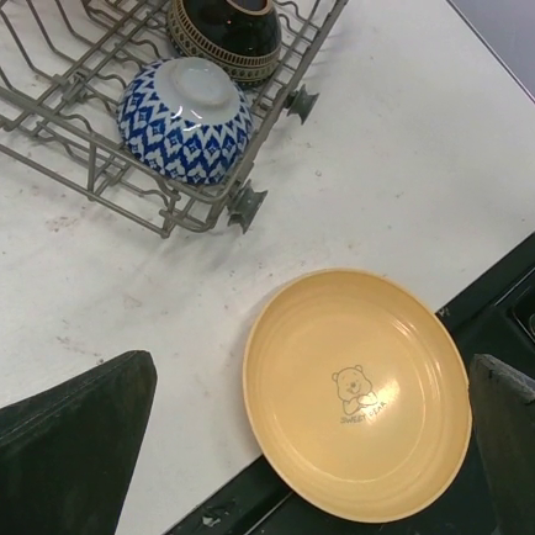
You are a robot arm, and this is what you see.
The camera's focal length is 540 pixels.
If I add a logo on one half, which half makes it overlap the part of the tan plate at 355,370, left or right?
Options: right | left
right
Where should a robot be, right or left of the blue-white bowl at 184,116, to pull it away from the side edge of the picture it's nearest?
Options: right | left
right
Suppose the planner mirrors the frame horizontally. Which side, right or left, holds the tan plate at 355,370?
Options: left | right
left
